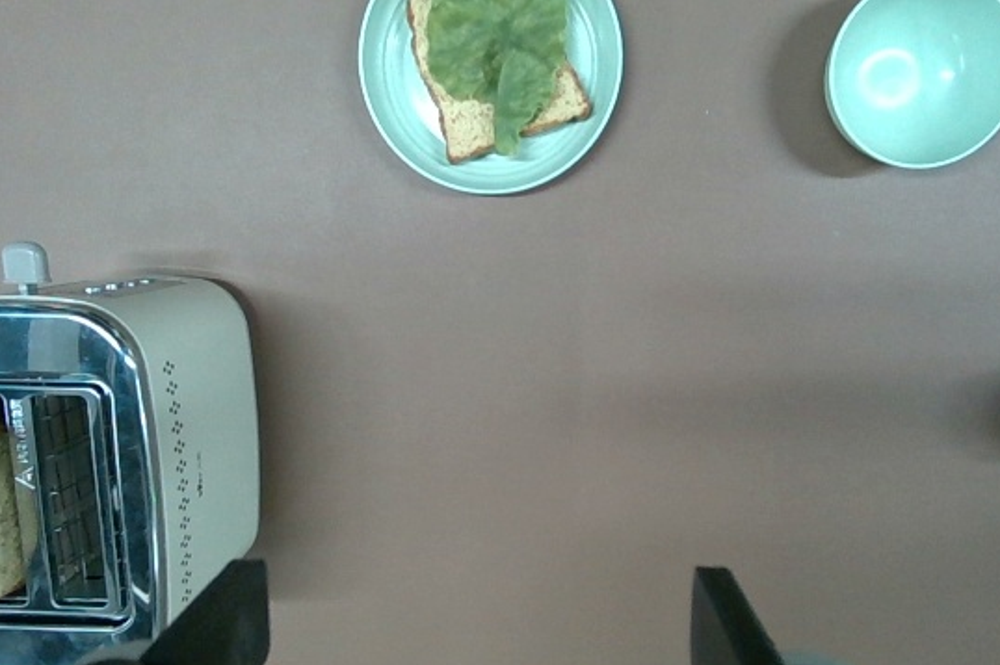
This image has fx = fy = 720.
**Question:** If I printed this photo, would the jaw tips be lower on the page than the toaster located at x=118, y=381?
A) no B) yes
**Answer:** B

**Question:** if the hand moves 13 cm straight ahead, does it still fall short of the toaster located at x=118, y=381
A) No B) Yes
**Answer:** B

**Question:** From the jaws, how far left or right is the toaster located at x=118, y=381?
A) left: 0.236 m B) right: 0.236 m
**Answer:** A

